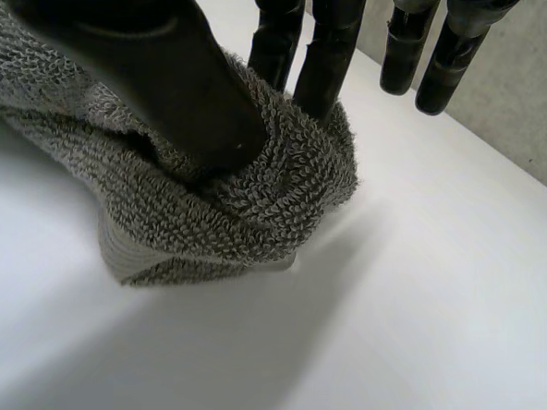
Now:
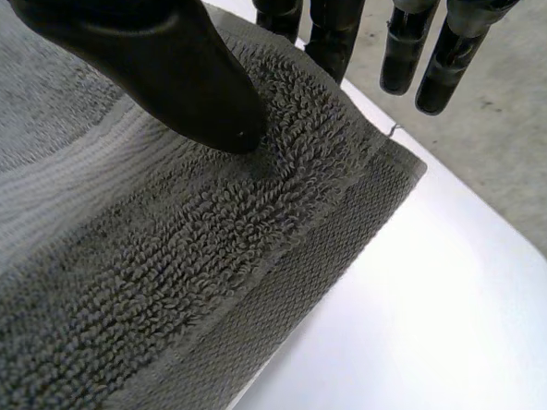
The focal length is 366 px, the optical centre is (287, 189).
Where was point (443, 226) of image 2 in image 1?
out of view
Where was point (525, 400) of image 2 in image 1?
out of view
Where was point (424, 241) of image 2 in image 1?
out of view
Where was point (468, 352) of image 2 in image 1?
out of view
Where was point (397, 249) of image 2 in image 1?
[528, 267]
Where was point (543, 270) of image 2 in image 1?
out of view
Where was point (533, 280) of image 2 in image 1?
out of view
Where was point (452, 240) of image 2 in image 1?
out of view
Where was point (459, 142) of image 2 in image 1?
out of view
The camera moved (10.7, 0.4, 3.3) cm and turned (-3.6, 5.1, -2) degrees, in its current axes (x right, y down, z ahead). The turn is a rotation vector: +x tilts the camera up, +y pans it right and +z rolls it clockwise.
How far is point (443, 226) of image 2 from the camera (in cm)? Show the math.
In image 1: out of view, so can't triangulate
Estimated depth ≈ 45.6 cm
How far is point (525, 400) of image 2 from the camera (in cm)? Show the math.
In image 1: out of view, so can't triangulate
Estimated depth ≈ 31.5 cm
